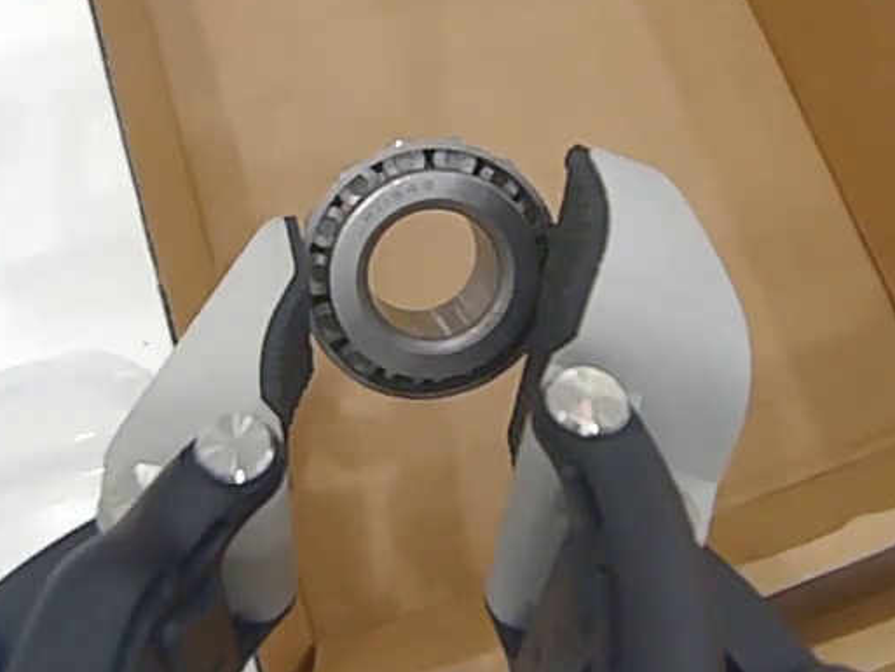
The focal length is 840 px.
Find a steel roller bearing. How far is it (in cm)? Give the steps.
Position in the image: (445, 349)
Opposite edges: (397, 395), (447, 140)
Apparent span = √((447 - 397)² + (395 - 140)²) = 260 px
Physical span ≈ 3.8 cm
Depth = focal length · physical span / apparent span = 840 · 3.8 / 260 = 12.3 cm
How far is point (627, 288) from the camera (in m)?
0.10
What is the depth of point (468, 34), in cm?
27.8
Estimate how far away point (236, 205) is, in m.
0.26
